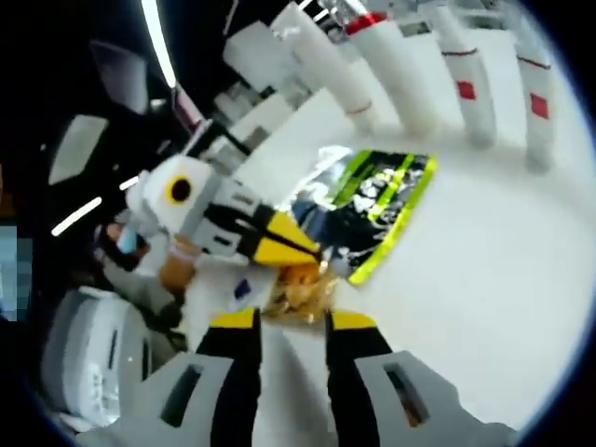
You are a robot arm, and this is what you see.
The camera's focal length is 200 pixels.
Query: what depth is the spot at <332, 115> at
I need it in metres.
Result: 0.336 metres
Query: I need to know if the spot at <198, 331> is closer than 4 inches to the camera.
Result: No
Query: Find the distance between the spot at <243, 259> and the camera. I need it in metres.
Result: 0.171 metres
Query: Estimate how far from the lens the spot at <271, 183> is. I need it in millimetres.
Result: 324 millimetres
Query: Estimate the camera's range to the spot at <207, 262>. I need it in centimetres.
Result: 32.9 centimetres
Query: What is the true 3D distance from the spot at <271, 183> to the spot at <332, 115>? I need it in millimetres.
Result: 183 millimetres
